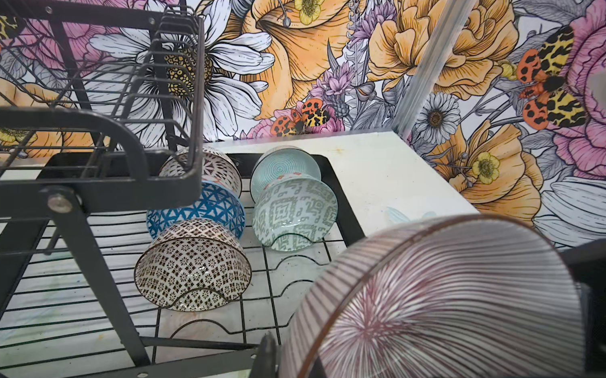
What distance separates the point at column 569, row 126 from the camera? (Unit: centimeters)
49.3 cm
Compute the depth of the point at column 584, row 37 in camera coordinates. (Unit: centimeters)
46.6 cm
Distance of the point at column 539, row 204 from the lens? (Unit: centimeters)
54.3 cm
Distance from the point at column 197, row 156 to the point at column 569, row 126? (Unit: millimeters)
626 mm
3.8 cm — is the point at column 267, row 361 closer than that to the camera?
Nope
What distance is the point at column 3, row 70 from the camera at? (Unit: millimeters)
375 mm
